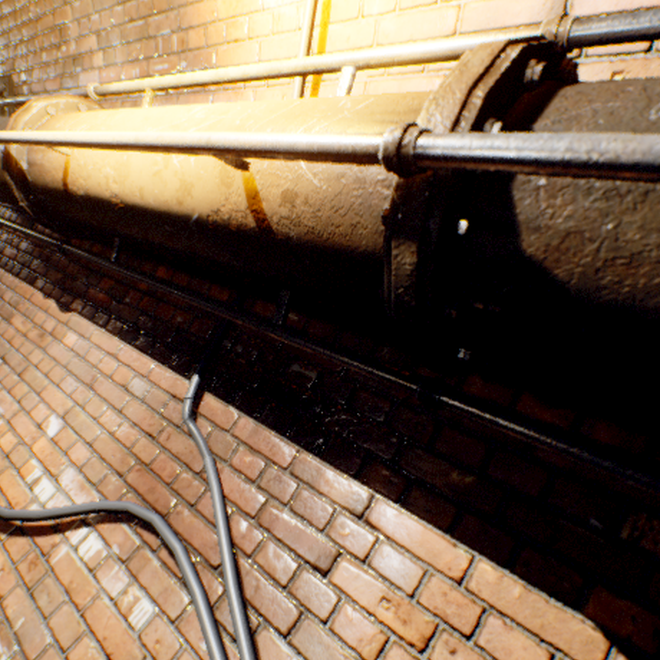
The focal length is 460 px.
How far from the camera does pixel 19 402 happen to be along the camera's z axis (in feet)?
7.54

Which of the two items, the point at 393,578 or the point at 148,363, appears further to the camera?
the point at 148,363

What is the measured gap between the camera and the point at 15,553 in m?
1.60

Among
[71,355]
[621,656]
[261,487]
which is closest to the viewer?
[621,656]

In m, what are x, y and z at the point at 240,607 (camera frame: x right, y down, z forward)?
(-0.25, 0.76, 1.17)

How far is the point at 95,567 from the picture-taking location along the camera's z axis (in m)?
1.47

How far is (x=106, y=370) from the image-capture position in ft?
7.23

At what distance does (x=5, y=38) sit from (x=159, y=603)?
186 inches

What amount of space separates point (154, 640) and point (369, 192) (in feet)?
4.42

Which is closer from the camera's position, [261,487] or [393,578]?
[393,578]

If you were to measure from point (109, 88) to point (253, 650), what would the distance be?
7.20 ft

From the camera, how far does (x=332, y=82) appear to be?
1.84 metres

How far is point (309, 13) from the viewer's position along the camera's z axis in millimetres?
1765

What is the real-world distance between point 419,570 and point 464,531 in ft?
0.50

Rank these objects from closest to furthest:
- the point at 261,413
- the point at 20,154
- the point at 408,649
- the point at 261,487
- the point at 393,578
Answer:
the point at 408,649
the point at 393,578
the point at 261,487
the point at 261,413
the point at 20,154

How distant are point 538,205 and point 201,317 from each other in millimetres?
1640

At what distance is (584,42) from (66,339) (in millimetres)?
2591

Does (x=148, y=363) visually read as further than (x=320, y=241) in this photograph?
Yes

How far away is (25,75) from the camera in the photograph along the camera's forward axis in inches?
152

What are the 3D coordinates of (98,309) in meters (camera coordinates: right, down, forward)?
(-1.30, -0.10, 2.54)

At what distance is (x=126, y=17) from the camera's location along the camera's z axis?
8.95ft

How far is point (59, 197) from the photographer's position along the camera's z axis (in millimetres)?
1854

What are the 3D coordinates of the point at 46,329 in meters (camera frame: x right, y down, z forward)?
(-1.69, 0.01, 2.69)
